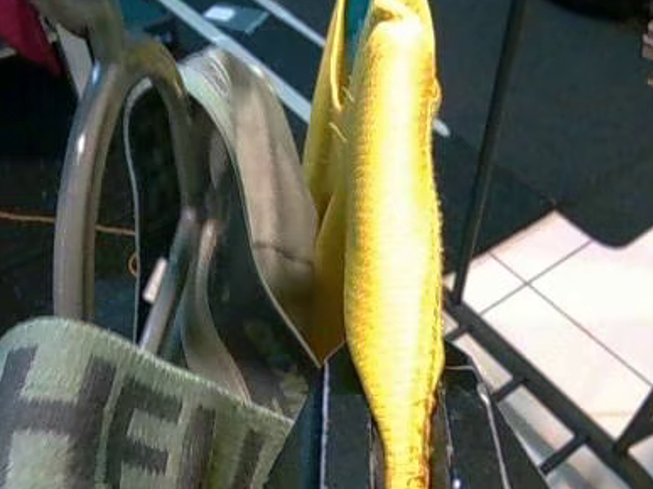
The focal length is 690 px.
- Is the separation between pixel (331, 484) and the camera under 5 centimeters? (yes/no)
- no
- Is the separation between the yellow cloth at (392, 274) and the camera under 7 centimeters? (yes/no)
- no
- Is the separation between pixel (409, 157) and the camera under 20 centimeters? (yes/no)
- yes
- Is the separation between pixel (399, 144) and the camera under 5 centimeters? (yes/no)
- no
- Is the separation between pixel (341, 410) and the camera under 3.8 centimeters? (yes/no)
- no
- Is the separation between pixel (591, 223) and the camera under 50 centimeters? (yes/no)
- no
